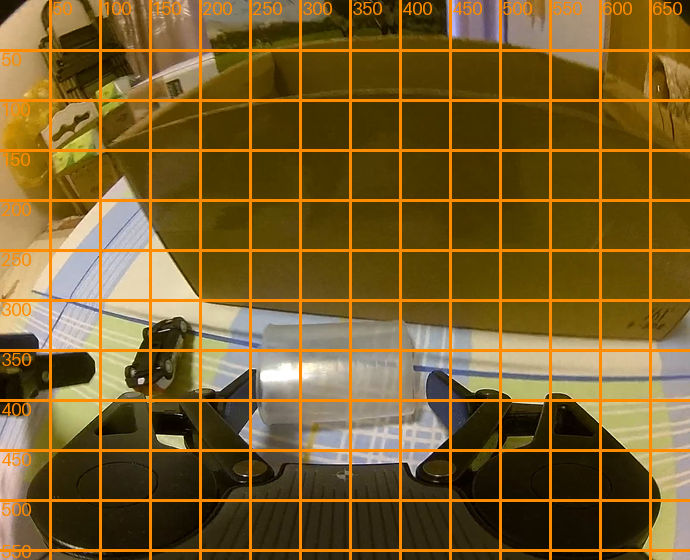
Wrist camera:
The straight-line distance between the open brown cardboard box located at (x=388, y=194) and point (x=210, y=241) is 0.100 m.
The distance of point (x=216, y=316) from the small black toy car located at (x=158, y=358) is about 0.053 m.
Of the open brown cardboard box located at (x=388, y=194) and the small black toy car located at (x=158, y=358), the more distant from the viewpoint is the small black toy car.
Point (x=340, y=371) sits 0.128 m from the camera.
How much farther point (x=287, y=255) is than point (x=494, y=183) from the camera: 0.057 m.
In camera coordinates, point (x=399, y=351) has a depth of 0.132 m.
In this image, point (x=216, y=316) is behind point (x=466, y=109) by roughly 0.126 m.
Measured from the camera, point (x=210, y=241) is 0.162 m away.
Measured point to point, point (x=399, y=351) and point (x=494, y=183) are 0.077 m apart.
